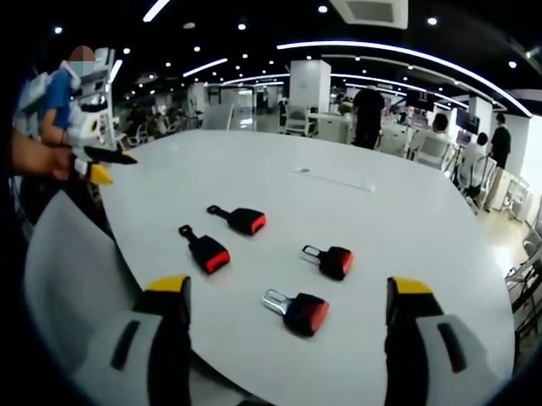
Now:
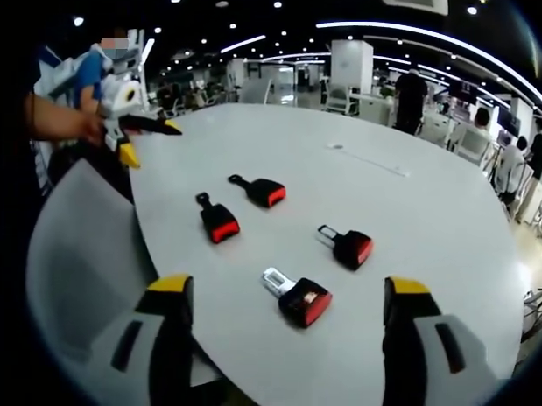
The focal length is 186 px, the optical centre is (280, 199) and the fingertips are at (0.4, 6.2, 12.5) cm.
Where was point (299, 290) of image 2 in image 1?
[299, 304]
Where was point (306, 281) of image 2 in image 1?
[304, 295]
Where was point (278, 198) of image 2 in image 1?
[259, 225]
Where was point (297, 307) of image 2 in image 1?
[302, 319]
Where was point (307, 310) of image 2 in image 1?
[311, 320]
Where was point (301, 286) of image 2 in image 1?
[300, 300]
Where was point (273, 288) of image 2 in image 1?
[274, 307]
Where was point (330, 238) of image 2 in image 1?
[314, 256]
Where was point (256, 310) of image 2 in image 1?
[260, 326]
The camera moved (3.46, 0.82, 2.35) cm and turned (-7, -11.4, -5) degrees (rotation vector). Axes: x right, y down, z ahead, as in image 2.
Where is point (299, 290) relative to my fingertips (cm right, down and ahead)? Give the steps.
Match in image 1: (299, 304)
Lens distortion: significant, but it mostly cancels in the depth
With the camera's turn undone = (299, 304) rotated by (7, 11.4, 5) degrees = (327, 282)
Shift in x = 327 - 299 = 28 px
Pixels from centre = 327 - 280 = 47 px
Depth = (focal length * move right - pixels from centre * move ahead) / shift = (186 * 3.46 - 47 * 2.35) / 28 = (643.56 - 110.45) / 28 = 533.11 / 28 = 19.0 cm
Right of the camera ~ 2.1 cm
Down from the camera ~ 10.2 cm
Offset = (right, down, depth) - fingertips = (2.1, 10.2, 19.0) - (0.4, 6.2, 12.5) = (1.7, 4.0, 6.5) cm
If I closed now, would that point be between the fingertips? no
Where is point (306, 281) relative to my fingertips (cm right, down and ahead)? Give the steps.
Match in image 1: (304, 295)
Lens distortion: small
With the camera's turn undone = (304, 295) rotated by (7, 11.4, 5) degrees = (333, 274)
Shift in x = 333 - 306 = 27 px
Pixels from centre = 333 - 280 = 53 px
Depth = (focal length * move right - pixels from centre * move ahead) / shift = (186 * 3.46 - 53 * 2.35) / 27 = (643.56 - 124.55) / 27 = 519.01 / 27 = 19.2 cm
Right of the camera ~ 3.0 cm
Down from the camera ~ 9.1 cm
Offset = (right, down, depth) - fingertips = (3.0, 9.1, 19.2) - (0.4, 6.2, 12.5) = (2.6, 2.9, 6.7) cm
If I closed now, would that point be between the fingertips? no
